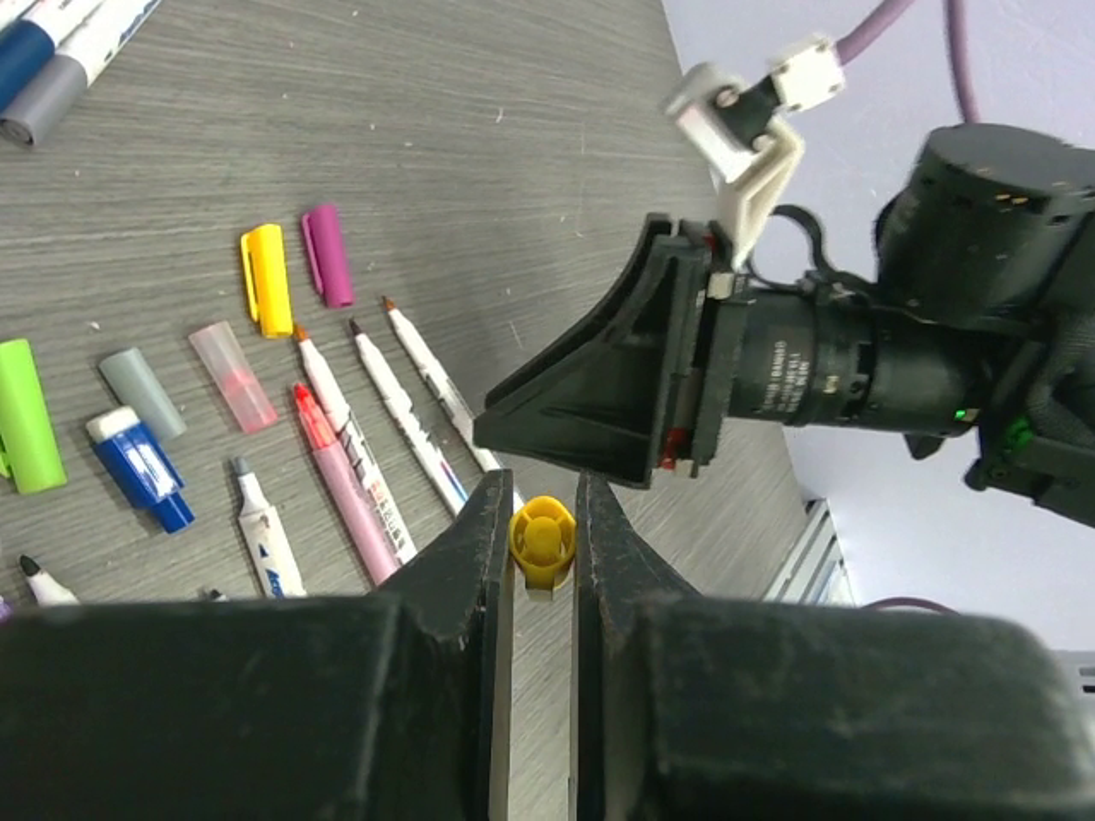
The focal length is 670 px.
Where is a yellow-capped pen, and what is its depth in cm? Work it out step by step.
Pixel: (264, 243)
Edges: (260, 227), (273, 337)
Apparent span = √((273 − 260)² + (337 − 227)²) = 111 px
Physical span ≈ 4.1 cm
Distance = focal length × physical span / apparent span = 670 × 4.1 / 111 = 24.7 cm
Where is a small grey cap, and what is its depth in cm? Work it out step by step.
Pixel: (124, 368)
Edges: (115, 354), (169, 439)
Apparent span = √((169 − 115)² + (439 − 354)²) = 101 px
Physical span ≈ 3.0 cm
Distance = focal length × physical span / apparent span = 670 × 3.0 / 101 = 19.9 cm
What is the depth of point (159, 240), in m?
0.228
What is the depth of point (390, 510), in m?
0.272
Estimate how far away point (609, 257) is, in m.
0.470
